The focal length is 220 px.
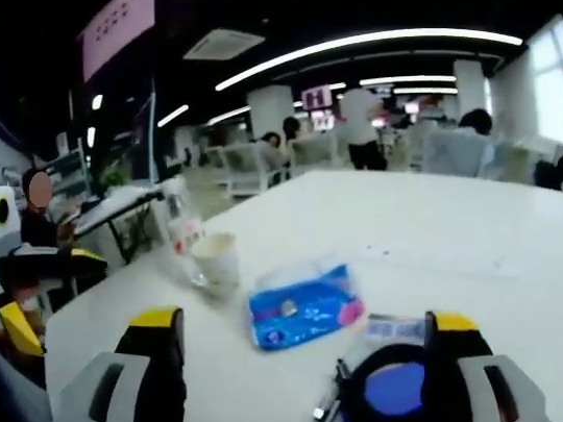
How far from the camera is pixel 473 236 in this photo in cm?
29.8

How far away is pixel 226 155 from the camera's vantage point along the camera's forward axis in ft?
7.121

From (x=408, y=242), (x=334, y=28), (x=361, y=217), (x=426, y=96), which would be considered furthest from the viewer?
(x=426, y=96)

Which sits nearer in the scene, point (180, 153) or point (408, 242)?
point (408, 242)

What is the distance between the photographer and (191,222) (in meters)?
0.315

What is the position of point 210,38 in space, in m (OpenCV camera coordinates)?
(-0.978, -2.212, 2.082)

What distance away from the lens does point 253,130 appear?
5.284m

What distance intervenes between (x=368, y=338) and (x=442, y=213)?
1.263 feet

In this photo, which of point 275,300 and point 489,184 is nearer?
point 275,300

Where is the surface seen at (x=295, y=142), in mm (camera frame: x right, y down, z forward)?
(125, -644, 1995)

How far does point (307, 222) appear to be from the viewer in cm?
50.5

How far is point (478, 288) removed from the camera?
195 millimetres

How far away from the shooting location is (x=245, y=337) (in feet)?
0.758

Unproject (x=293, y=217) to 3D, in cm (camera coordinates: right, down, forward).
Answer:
(3.0, 1.6, 55.1)

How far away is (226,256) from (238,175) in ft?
6.702

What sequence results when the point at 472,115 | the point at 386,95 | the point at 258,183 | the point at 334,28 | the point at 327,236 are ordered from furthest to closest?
the point at 334,28, the point at 386,95, the point at 258,183, the point at 472,115, the point at 327,236

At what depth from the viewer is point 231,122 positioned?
16.776 feet

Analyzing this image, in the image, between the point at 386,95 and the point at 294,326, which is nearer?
the point at 294,326

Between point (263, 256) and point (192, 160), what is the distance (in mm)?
5362

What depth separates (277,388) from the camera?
0.161m

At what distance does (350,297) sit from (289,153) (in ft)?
6.386

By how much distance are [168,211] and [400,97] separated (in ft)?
19.253

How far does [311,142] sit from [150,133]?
68.09 inches
